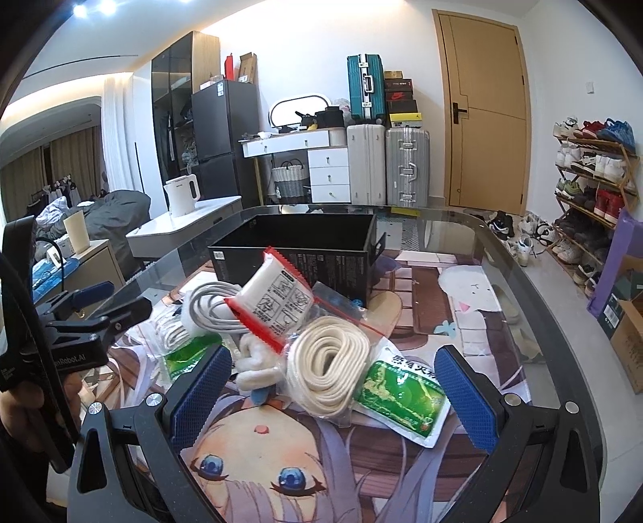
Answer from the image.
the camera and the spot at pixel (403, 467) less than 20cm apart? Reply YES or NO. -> YES
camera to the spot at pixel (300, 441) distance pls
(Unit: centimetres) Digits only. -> 14.0
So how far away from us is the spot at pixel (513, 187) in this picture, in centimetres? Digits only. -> 188.4
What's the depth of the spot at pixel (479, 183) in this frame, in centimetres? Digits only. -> 200.0
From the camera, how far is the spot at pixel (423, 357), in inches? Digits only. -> 7.8
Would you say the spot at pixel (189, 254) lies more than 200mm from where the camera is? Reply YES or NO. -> YES
